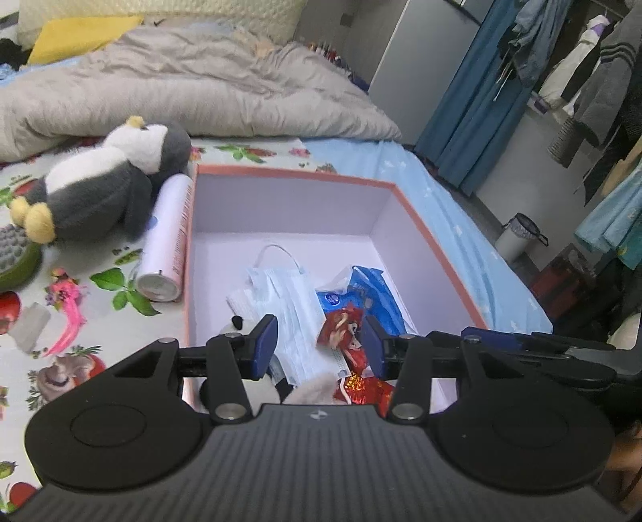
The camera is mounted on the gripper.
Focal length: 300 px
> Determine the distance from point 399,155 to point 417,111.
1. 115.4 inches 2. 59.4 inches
2
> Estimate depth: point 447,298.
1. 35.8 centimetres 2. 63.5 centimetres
1
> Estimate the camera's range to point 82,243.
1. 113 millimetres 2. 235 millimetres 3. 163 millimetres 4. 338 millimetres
4
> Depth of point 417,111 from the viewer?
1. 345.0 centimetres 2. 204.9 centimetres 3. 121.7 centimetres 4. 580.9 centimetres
2
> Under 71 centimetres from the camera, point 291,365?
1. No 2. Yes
2
